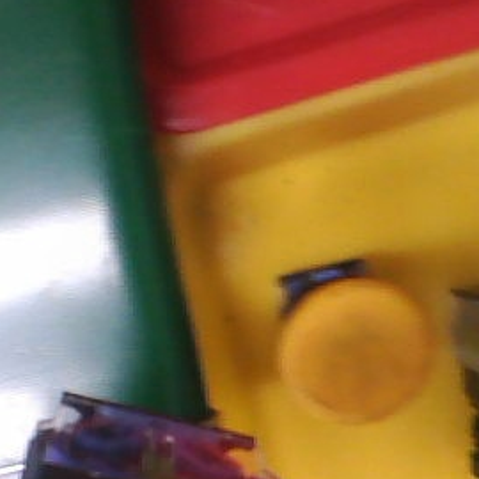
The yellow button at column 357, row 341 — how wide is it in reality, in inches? It's about 1.4 in across.
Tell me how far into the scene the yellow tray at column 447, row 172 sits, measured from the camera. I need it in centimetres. I'd estimate 28.6 cm.
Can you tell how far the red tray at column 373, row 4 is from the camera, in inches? That's 11.0 in.
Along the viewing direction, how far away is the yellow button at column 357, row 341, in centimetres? Maybe 22.0 cm.
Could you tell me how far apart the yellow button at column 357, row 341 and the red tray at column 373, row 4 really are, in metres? 0.123 m or so.
